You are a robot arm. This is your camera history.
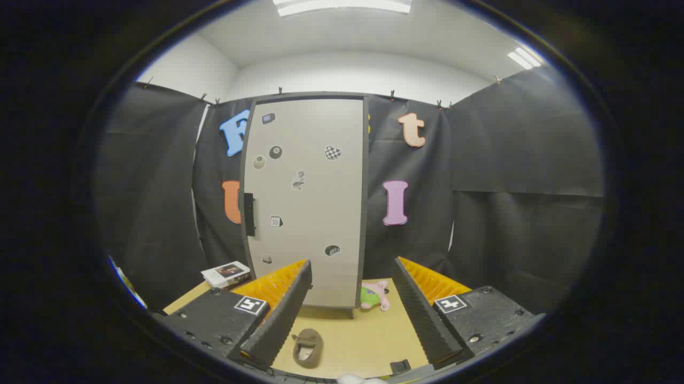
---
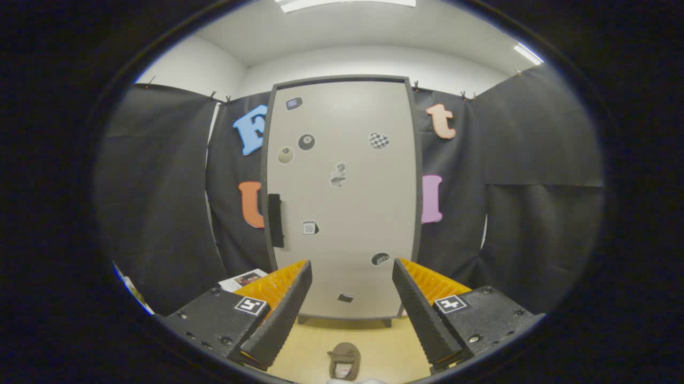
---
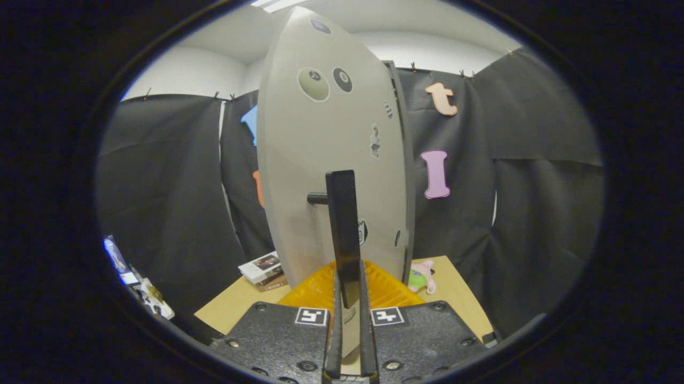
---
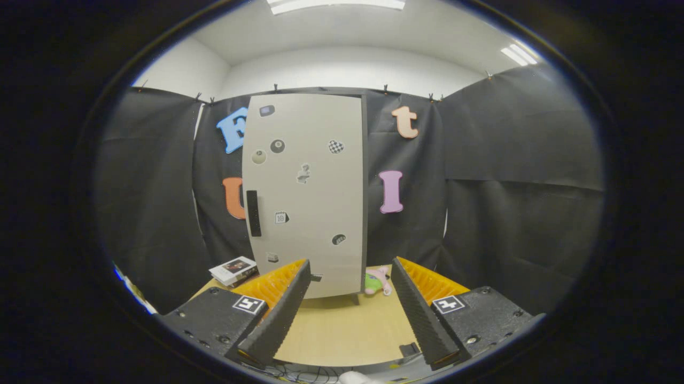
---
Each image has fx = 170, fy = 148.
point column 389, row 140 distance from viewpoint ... 104.0 cm
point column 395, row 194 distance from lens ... 107.5 cm
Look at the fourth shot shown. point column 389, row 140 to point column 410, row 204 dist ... 49.7 cm
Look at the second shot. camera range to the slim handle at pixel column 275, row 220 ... 44.0 cm
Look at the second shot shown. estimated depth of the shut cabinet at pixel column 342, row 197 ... 42.1 cm
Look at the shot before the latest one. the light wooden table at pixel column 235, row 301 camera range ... 53.2 cm
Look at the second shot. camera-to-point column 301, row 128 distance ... 42.6 cm
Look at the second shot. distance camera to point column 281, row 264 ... 45.0 cm
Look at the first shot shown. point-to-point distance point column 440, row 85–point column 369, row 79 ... 61.1 cm
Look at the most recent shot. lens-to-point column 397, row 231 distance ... 109.6 cm
